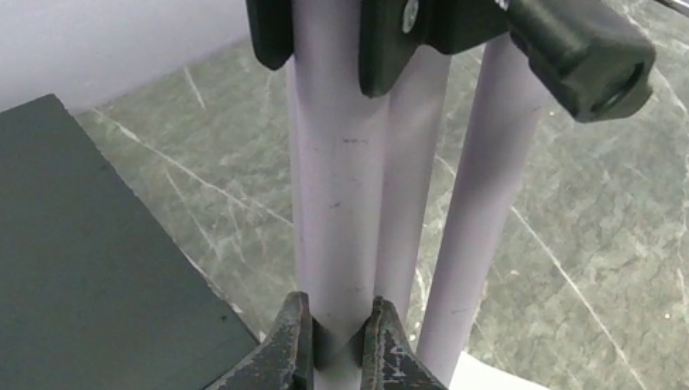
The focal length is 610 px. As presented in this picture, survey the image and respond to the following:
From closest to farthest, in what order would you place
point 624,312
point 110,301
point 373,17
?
point 373,17, point 110,301, point 624,312

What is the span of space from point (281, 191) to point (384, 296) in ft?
1.146

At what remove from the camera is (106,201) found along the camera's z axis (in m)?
0.413

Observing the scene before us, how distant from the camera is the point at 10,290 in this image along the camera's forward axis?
0.363 m

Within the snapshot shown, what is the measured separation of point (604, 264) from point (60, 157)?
0.399 m

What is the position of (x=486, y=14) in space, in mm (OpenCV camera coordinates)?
(23, -29, 101)

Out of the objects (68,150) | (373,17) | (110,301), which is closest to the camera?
(373,17)

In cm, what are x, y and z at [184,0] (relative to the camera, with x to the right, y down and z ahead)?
(-14.1, -17.1, 55.8)

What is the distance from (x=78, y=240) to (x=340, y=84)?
0.343 m

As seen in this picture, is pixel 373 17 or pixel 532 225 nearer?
pixel 373 17

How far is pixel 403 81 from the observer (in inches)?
4.17

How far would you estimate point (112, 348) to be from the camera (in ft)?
1.109

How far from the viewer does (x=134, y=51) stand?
550mm

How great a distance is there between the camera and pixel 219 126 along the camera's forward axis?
532 mm

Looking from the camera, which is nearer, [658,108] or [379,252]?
[379,252]

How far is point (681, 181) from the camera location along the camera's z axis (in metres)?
0.497

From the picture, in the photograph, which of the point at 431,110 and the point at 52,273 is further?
the point at 52,273

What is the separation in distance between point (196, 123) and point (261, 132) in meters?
0.057

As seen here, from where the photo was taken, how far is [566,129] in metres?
0.540

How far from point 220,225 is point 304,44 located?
14.86 inches

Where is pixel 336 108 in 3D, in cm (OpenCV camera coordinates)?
(-0.1, -1.3, 9.6)

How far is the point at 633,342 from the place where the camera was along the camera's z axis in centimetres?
39.2
